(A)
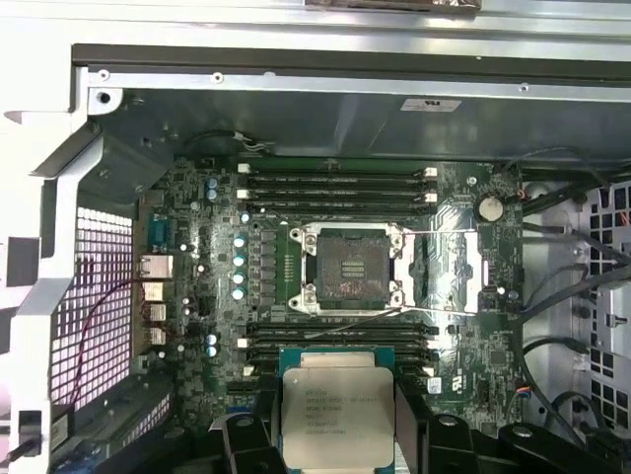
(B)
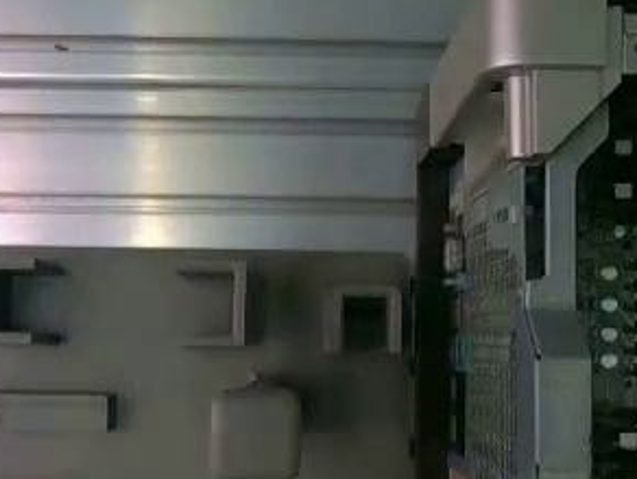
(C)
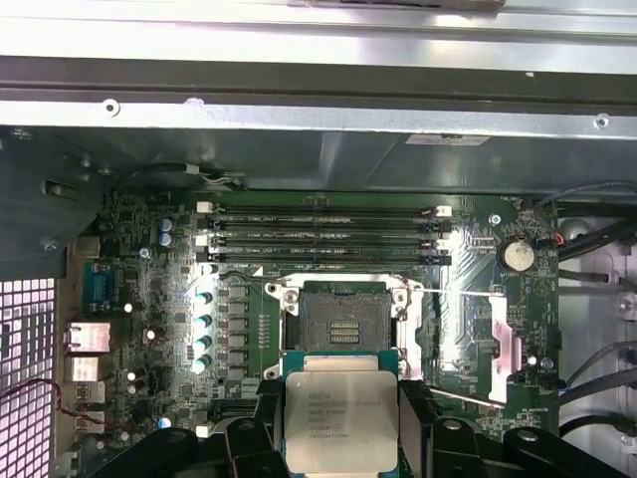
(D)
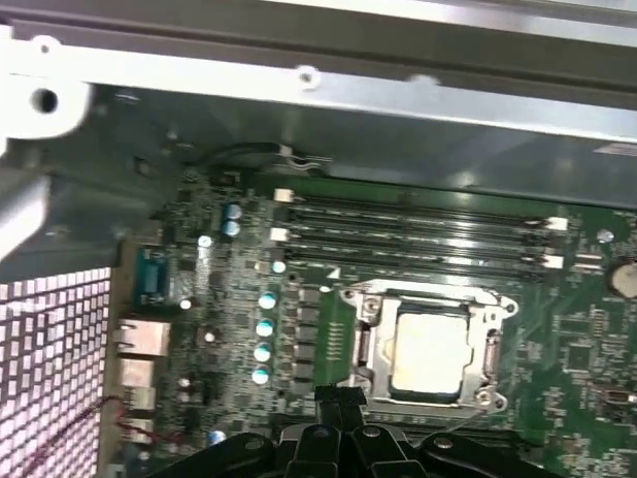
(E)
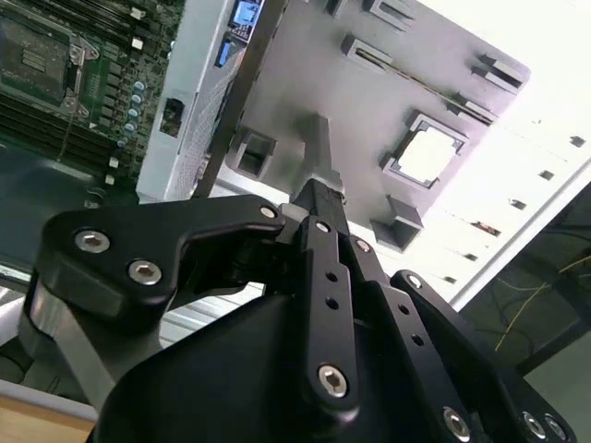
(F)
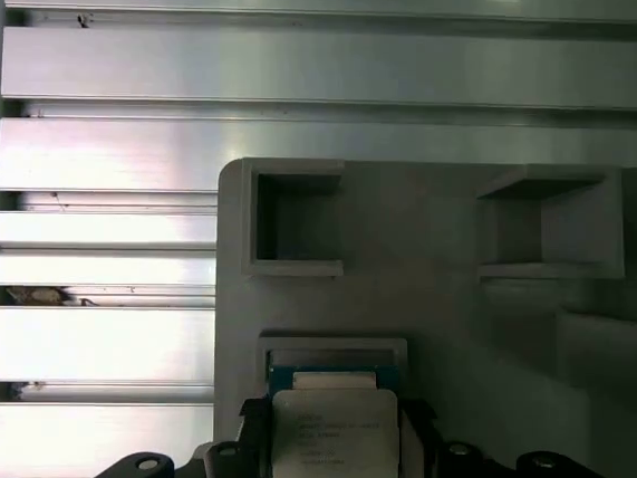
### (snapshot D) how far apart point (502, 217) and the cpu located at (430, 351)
They're about 9 cm apart.

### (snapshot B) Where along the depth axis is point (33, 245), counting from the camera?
I'd estimate 42 cm.

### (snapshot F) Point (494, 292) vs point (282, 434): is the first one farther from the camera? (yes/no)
yes

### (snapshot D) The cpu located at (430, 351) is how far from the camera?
Roughly 23 cm from the viewpoint.

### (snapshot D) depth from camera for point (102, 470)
Estimated at 20 cm.

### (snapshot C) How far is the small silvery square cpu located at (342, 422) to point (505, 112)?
About 12 cm.

